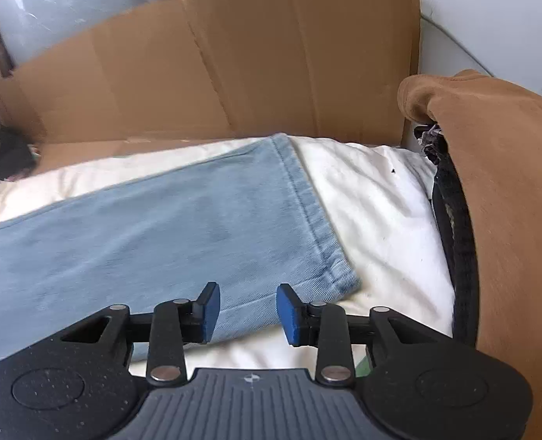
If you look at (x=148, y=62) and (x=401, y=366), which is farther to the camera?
(x=148, y=62)

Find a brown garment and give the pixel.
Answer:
(510,210)

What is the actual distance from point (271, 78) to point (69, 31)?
0.387 m

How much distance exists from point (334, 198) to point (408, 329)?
0.628 feet

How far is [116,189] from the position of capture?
298mm

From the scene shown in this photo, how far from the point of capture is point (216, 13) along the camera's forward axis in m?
0.242

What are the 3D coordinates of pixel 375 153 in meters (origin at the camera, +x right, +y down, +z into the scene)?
(0.116, -0.073, 0.297)

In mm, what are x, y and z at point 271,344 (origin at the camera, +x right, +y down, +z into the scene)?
(1, 83, 179)

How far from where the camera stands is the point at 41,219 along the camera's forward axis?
0.275 metres

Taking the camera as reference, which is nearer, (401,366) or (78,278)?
(401,366)

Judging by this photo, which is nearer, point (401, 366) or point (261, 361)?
point (401, 366)

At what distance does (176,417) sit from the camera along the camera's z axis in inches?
1.64

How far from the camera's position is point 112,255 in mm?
236

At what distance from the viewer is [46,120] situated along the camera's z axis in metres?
0.473

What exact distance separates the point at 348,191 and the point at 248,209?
95mm

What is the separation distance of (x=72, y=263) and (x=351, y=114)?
339mm

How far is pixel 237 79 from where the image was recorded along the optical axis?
12.09 inches

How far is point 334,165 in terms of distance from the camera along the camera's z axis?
0.287 m
